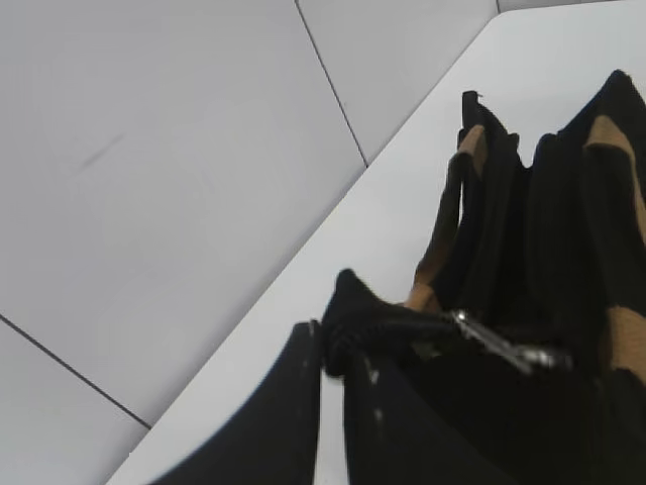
Question: What is the distance between the camera and point (259, 401), in cm? Number only.
Answer: 8.3

Question: how far apart point (259, 401) and point (563, 81)
In cm, please. Number only.
Answer: 51.8

Question: what is distance of point (219, 359) to the camera
In cm, please. Number only.
Answer: 42.9

Question: camera to point (291, 152) distance pls
In cm, please. Number only.
Answer: 53.2

